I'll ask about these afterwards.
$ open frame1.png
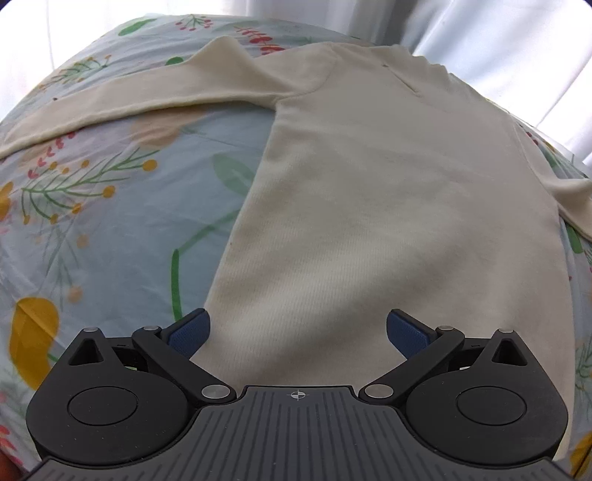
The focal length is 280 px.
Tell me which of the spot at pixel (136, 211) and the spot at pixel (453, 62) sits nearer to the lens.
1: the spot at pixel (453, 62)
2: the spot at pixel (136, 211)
2
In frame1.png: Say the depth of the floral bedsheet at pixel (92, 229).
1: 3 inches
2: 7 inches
2
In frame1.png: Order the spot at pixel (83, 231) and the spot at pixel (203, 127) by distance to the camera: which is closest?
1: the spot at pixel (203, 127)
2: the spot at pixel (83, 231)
2
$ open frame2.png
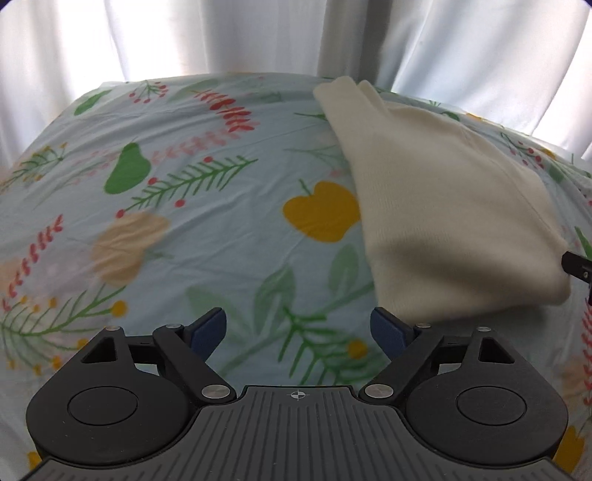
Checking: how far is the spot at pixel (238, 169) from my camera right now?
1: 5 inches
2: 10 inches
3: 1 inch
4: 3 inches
2
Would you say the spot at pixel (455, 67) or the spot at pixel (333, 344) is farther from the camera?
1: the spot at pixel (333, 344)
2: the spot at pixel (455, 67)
2
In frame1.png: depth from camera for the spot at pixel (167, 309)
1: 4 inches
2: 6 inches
2
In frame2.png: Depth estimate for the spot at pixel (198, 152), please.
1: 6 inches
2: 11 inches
2
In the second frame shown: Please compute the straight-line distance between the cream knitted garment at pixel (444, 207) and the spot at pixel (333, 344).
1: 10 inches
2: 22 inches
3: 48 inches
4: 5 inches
4
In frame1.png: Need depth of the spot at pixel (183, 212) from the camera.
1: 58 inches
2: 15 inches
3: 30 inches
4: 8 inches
4
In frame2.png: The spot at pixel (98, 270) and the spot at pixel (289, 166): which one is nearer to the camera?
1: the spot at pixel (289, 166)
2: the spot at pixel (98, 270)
2
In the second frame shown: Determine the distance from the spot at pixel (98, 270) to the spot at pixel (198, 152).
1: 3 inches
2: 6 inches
2
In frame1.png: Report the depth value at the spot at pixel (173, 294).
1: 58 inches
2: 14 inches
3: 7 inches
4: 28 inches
3
